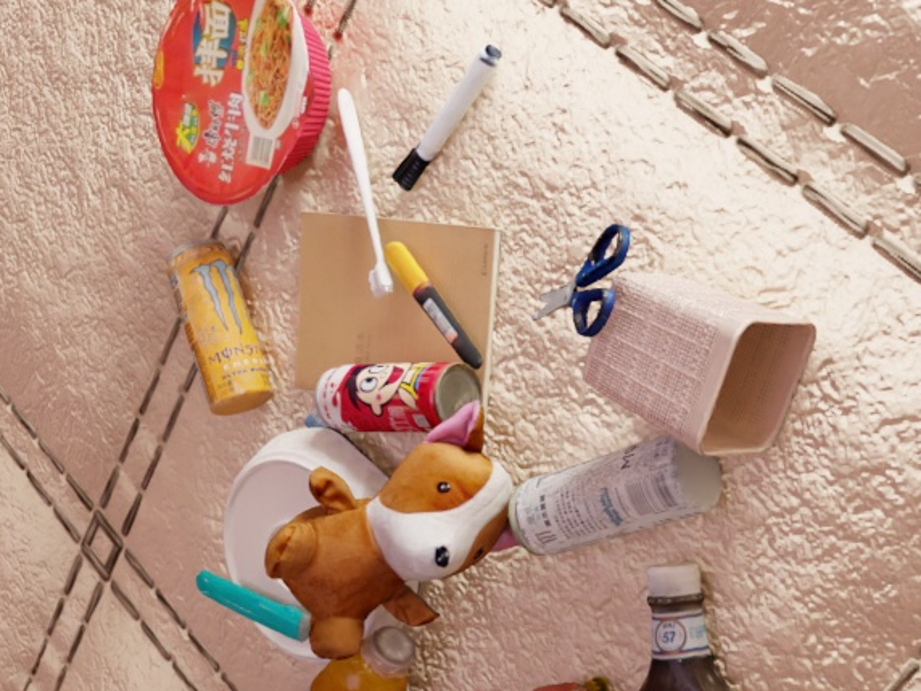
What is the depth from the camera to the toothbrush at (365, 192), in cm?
116.5
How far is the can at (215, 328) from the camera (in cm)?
128.3
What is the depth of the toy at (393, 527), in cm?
108.5
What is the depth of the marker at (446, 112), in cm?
110.9
